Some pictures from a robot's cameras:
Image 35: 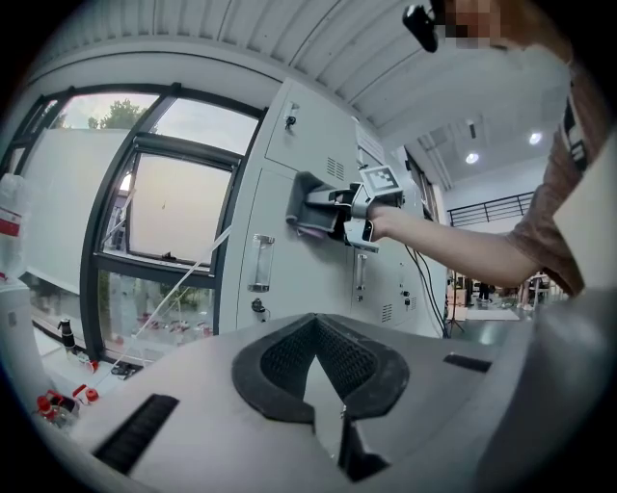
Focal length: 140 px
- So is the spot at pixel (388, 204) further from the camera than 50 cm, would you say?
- nope
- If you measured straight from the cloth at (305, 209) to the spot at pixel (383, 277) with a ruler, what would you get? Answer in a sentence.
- The Euclidean distance from the cloth at (305, 209) to the spot at pixel (383, 277) measures 37.5 cm.
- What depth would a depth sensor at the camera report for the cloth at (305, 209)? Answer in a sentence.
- The cloth at (305, 209) appears at a camera distance of 30.6 cm.
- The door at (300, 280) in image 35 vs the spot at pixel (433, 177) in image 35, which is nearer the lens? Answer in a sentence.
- Between the spot at pixel (433, 177) in image 35 and the door at (300, 280) in image 35, the nearer to the camera turns out to be the door at (300, 280) in image 35.
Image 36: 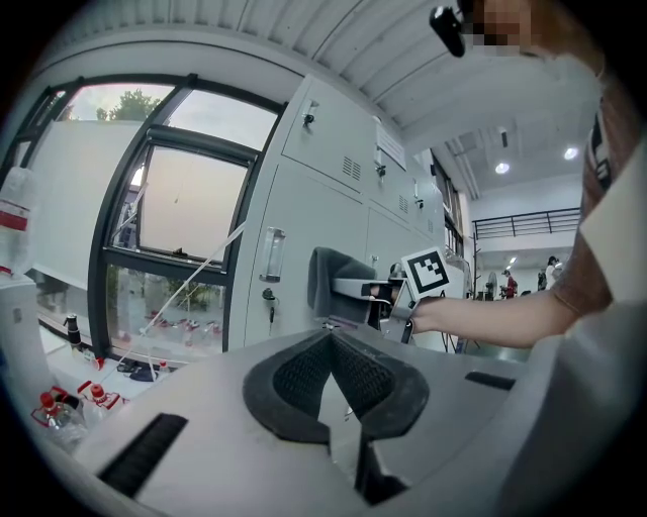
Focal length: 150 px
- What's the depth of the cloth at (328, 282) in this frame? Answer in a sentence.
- From the lens, the cloth at (328, 282) is about 26.5 cm away.
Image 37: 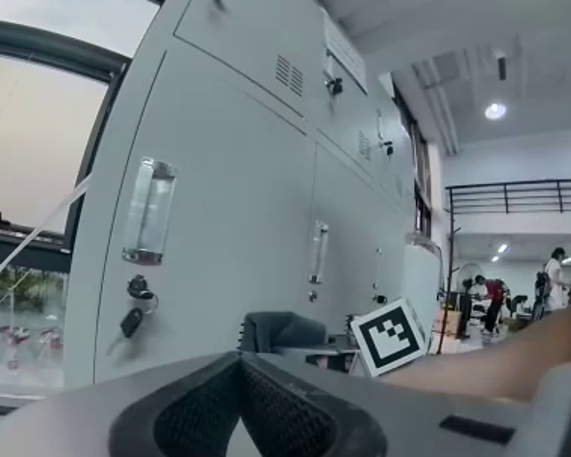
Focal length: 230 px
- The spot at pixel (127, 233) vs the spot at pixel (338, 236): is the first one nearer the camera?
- yep
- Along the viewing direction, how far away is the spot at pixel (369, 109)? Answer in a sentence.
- Measured from the camera, the spot at pixel (369, 109) is 65.2 cm away.
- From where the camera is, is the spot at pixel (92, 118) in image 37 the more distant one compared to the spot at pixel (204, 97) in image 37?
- yep
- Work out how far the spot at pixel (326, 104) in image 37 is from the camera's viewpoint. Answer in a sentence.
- The estimated depth of the spot at pixel (326, 104) in image 37 from the camera is 46.4 cm.
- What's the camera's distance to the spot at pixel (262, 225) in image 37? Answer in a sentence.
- Measured from the camera, the spot at pixel (262, 225) in image 37 is 31.5 cm away.
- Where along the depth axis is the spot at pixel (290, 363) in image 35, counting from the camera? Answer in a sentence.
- The depth of the spot at pixel (290, 363) in image 35 is 7.5 cm.
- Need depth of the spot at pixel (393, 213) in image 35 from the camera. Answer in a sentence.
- The spot at pixel (393, 213) in image 35 sits 24.2 cm from the camera.
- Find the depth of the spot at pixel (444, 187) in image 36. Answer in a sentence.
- The spot at pixel (444, 187) in image 36 is at a depth of 364.8 cm.
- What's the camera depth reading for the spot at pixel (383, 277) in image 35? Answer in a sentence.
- In camera coordinates, the spot at pixel (383, 277) in image 35 has a depth of 48.0 cm.
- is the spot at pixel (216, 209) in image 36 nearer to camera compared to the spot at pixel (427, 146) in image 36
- yep
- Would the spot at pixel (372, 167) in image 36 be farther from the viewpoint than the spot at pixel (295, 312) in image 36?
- yep
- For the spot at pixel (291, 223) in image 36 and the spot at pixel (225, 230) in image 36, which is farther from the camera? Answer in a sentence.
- Looking at the spot at pixel (291, 223) in image 36 and the spot at pixel (225, 230) in image 36, the one further back is the spot at pixel (225, 230) in image 36.
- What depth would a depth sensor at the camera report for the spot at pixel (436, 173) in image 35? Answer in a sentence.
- From the lens, the spot at pixel (436, 173) in image 35 is about 400.4 cm away.
